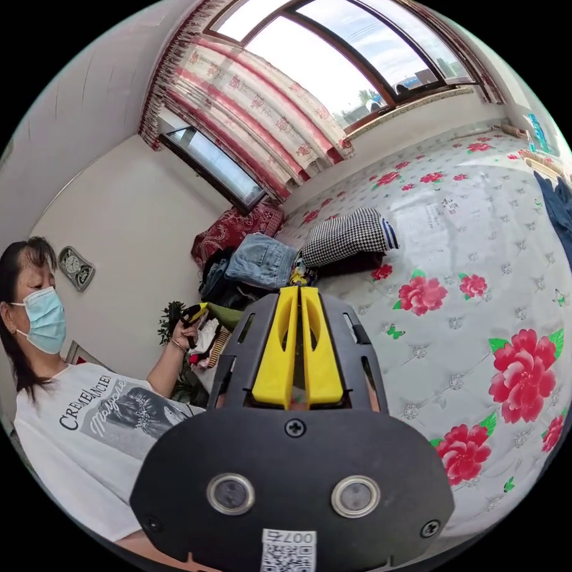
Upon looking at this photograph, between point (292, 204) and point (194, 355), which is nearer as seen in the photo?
point (194, 355)

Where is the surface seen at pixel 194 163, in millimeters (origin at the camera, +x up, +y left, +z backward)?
(1344, 1005, -1509)

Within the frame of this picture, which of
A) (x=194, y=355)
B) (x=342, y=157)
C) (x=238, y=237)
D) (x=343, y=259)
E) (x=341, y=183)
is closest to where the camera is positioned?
(x=343, y=259)

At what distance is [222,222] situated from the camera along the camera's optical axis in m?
1.849

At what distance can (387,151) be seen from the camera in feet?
3.888

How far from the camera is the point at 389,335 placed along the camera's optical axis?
0.467 m

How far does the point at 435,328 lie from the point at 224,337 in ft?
4.056

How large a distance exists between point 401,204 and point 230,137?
184.3cm

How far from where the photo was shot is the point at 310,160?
150.0cm

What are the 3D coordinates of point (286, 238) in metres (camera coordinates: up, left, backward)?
(0.483, -0.002, -1.742)

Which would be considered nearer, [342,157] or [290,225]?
[342,157]

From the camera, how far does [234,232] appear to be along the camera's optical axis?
1.852m

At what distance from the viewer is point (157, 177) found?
5.603 feet

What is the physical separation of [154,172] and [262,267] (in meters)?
2.271

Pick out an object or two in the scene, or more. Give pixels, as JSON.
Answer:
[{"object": "bed", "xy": [482, 311]}, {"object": "person", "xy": [80, 417]}]

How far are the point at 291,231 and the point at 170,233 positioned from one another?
57.91 inches

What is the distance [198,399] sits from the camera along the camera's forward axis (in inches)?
62.11

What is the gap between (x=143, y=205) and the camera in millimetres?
1616
